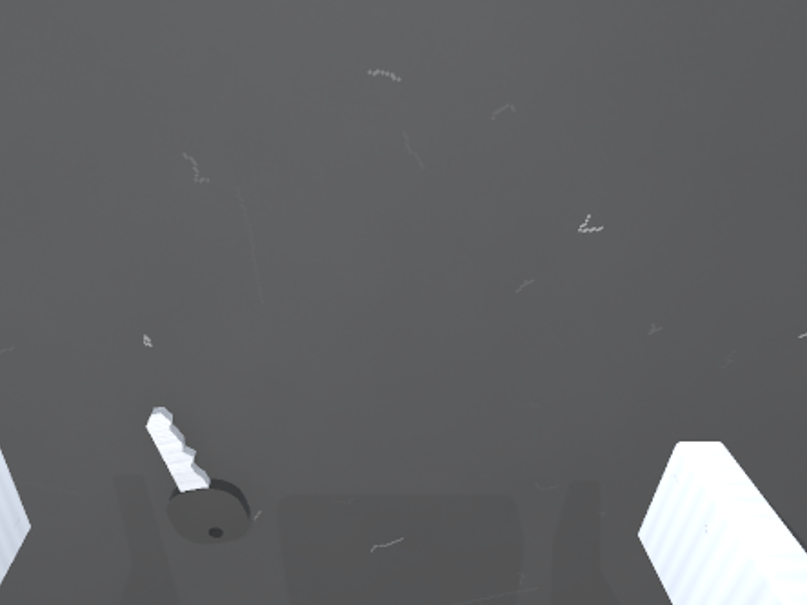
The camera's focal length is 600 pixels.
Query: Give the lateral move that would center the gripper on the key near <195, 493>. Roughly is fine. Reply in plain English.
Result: Roughly 35 mm to the left for the key near <195, 493>.
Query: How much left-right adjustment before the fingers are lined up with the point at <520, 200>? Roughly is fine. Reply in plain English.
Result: 35 mm to the right or so.
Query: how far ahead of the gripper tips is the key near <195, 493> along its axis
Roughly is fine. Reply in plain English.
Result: About 37 mm, forward only.
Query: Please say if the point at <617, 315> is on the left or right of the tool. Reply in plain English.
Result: I'd say right.
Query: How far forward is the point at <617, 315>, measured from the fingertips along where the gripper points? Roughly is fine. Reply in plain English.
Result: Roughly 42 mm.
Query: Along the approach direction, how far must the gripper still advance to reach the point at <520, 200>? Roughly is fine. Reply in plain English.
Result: The point at <520, 200> is 42 mm ahead.
